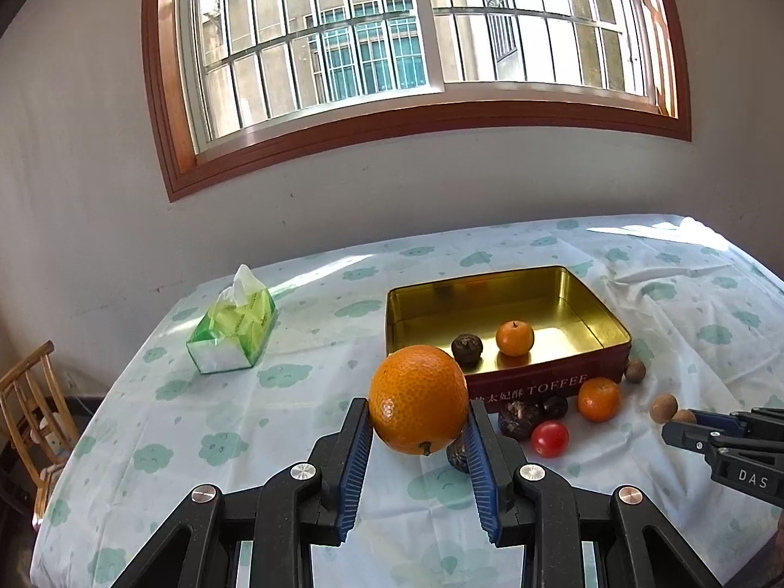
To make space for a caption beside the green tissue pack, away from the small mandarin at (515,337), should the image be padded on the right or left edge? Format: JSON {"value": "left"}
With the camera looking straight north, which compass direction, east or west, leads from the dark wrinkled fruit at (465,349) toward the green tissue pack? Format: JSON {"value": "west"}
